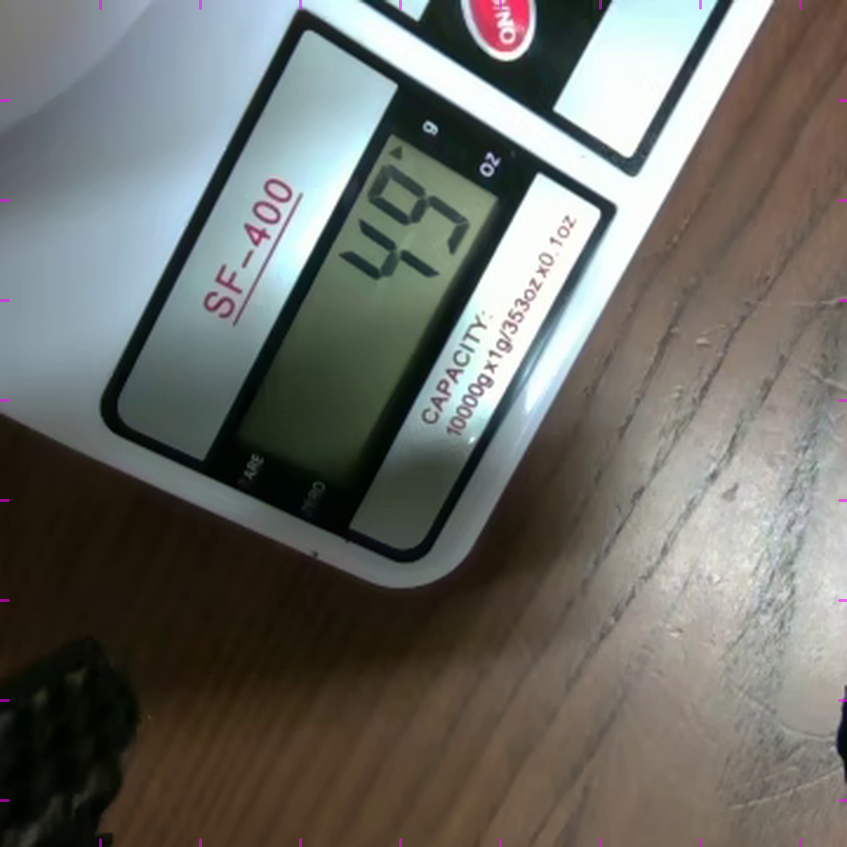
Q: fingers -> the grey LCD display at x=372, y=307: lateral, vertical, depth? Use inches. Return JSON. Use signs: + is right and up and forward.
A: {"right_in": -0.7, "up_in": 1.4, "forward_in": 1.8}
